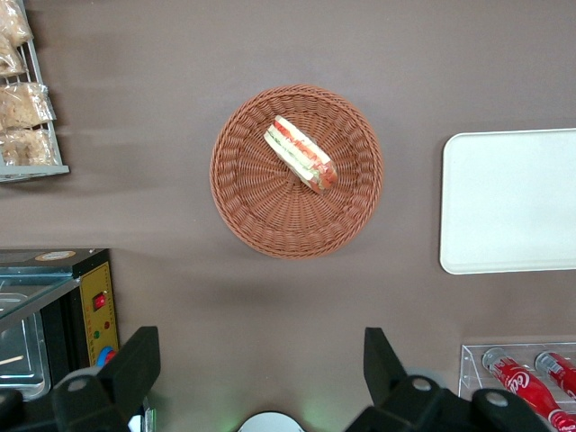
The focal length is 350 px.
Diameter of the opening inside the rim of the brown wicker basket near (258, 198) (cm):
28
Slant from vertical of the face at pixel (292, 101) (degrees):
32
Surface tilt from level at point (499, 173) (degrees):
0
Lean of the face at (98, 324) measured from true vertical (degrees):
1
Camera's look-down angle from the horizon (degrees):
80
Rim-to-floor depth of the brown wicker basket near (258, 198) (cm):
5
